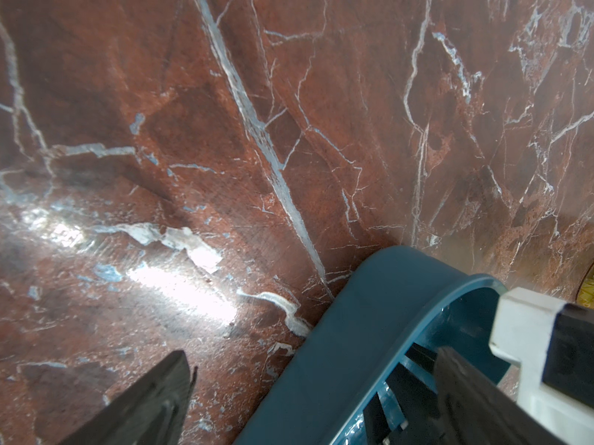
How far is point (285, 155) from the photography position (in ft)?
0.427

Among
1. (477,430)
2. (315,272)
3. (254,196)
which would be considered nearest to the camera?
(477,430)

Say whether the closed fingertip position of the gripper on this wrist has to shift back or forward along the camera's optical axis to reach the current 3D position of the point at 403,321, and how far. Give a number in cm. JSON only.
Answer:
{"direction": "forward", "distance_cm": 3.2}

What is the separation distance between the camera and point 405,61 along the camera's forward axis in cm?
13.7

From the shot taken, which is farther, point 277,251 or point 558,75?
point 558,75

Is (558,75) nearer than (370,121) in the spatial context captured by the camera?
No

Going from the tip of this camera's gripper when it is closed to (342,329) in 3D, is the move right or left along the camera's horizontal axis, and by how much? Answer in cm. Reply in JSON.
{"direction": "right", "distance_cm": 2.3}

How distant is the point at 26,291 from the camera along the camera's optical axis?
110 millimetres

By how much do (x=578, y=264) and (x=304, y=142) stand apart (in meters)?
0.524

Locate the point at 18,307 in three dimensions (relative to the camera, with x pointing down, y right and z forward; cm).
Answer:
(3.3, -11.5, 11.0)

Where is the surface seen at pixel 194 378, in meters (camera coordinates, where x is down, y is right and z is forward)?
(0.090, -0.063, 0.159)

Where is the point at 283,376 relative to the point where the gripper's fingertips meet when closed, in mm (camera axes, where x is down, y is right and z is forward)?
(47, -14, 75)

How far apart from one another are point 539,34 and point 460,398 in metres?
0.236

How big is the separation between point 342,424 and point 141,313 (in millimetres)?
112

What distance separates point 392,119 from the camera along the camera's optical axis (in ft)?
0.483

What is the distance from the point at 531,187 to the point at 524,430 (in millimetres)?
268

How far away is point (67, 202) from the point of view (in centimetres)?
10.4

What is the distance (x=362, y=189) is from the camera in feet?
0.517

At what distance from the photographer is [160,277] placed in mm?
128

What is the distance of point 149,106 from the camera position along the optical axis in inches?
4.03

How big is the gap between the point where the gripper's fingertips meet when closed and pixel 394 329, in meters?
0.056

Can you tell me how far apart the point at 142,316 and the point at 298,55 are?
143mm

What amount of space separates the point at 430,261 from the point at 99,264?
17.3cm

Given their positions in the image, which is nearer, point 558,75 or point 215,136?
point 215,136

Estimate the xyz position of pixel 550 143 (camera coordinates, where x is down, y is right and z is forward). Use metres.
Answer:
(-0.071, 0.241, 0.223)

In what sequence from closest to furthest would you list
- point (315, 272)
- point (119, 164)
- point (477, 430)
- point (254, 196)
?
point (477, 430)
point (119, 164)
point (254, 196)
point (315, 272)

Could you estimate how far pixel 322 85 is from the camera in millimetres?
125
